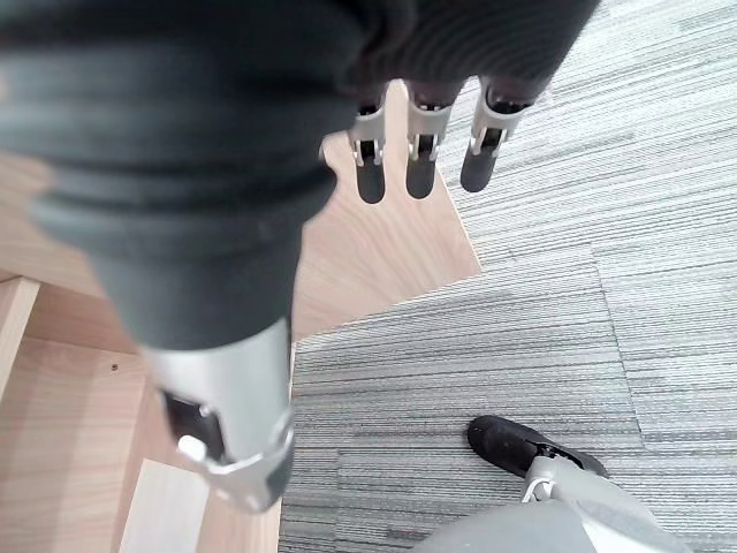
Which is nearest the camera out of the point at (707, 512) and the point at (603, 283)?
the point at (707, 512)
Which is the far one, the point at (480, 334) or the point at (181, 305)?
the point at (480, 334)
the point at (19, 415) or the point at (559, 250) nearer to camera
the point at (19, 415)
